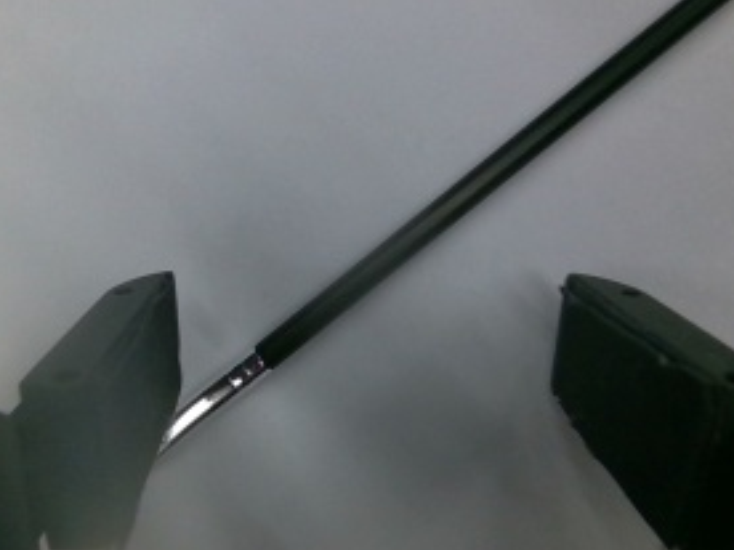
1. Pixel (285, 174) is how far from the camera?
11.6 centimetres
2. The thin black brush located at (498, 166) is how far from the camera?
11.3 centimetres
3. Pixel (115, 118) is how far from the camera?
11.7 centimetres
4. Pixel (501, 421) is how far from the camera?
11.5 centimetres
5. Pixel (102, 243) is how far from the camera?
11.7 centimetres
